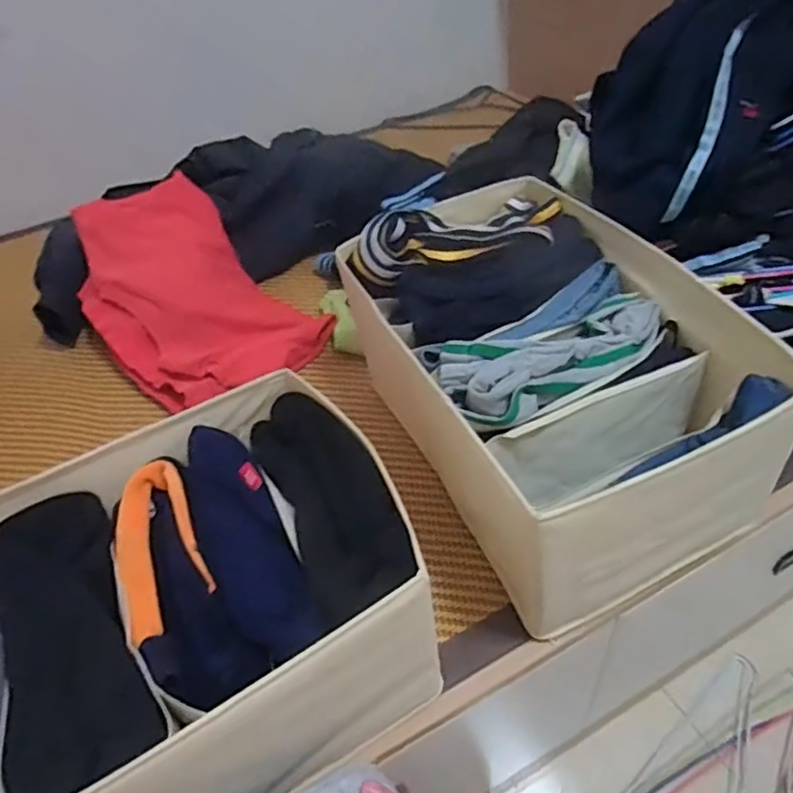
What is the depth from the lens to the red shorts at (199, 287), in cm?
83.1
